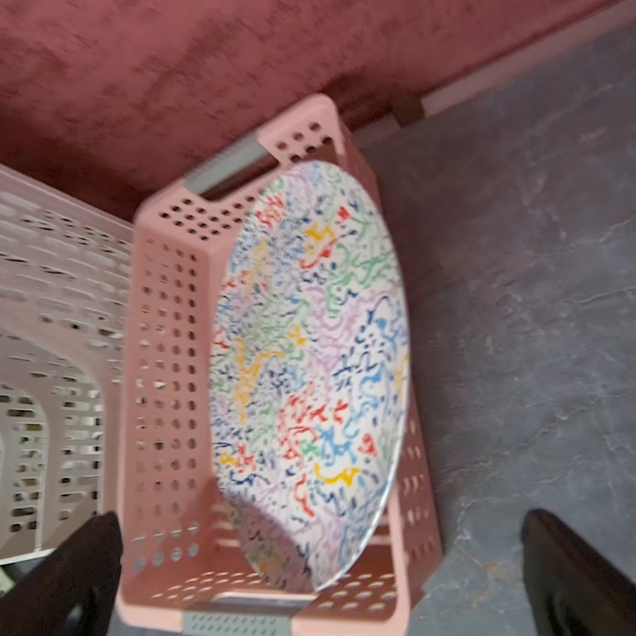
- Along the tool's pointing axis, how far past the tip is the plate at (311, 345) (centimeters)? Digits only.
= 16.9
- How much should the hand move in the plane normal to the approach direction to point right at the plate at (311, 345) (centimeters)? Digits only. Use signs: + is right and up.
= (-0.4, -6.0)
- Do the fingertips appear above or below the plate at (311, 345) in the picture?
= below
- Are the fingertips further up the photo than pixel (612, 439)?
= no
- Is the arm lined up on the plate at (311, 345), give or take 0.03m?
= no
